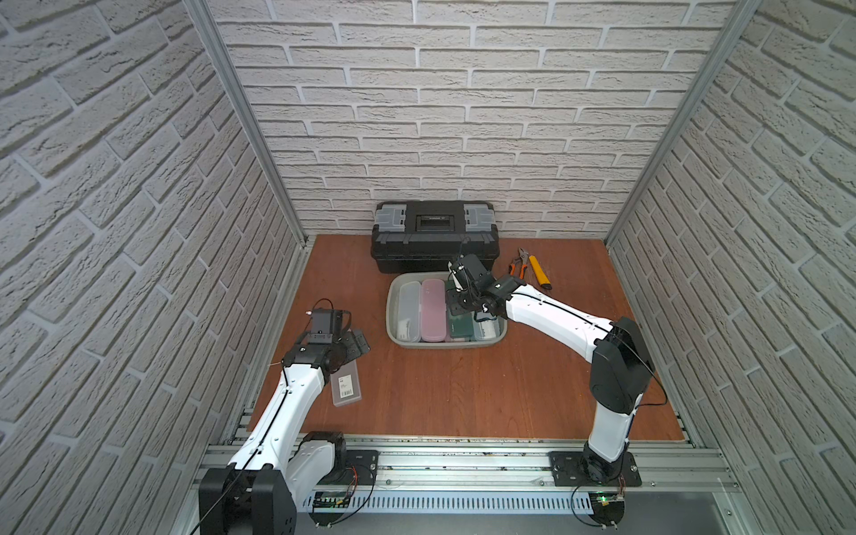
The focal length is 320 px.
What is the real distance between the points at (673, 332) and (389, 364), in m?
0.823
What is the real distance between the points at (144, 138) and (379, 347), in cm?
69.5
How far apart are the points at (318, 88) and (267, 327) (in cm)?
73.2
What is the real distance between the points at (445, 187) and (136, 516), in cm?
106.5
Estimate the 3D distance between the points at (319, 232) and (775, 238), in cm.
128.8
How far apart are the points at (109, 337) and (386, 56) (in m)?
0.807
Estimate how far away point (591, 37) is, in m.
0.763
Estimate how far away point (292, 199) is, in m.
1.138
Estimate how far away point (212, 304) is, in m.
0.775
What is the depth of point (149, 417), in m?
0.616
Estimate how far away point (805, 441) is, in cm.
59.9
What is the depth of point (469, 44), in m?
0.773
